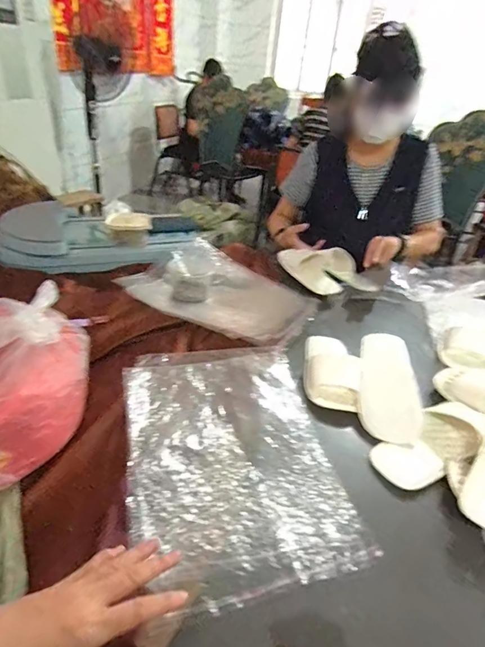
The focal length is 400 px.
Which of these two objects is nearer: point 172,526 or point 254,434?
point 172,526

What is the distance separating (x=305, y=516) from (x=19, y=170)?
3.888ft

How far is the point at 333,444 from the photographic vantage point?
64.0 centimetres

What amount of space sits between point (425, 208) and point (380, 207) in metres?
0.128

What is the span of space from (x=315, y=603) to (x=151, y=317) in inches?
23.42

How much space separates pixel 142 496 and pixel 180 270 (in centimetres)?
58.9

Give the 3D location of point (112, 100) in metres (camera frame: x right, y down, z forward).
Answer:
(-0.716, -1.223, 2.196)

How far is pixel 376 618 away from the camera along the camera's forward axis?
0.453 metres

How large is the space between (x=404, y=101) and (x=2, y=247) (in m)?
1.028

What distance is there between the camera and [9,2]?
1.639 m

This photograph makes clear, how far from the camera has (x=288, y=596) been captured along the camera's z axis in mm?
460

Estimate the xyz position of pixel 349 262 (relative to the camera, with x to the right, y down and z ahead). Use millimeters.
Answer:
(287, -164, 1072)

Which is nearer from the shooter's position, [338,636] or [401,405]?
[338,636]

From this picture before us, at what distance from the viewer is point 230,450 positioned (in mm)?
608

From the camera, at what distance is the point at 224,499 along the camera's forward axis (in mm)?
544

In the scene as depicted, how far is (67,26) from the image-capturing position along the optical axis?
88.96 inches

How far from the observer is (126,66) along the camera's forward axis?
2.101m

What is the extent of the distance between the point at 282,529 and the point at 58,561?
0.889 feet

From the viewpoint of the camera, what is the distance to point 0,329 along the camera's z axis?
22.85 inches

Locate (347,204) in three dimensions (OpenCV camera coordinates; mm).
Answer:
(314, -356, 1196)

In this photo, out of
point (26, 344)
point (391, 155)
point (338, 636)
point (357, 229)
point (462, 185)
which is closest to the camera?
point (338, 636)

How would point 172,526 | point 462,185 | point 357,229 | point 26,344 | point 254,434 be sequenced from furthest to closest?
1. point 462,185
2. point 357,229
3. point 254,434
4. point 26,344
5. point 172,526

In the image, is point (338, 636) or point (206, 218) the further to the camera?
point (206, 218)
